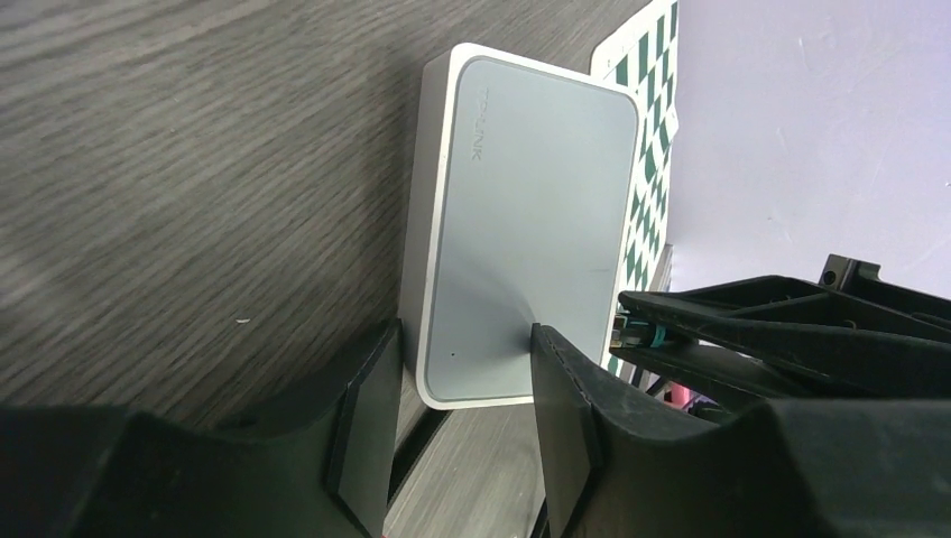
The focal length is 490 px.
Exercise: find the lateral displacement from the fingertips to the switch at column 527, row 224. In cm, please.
Right 1.8 cm
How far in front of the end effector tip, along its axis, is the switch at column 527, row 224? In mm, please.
20 mm
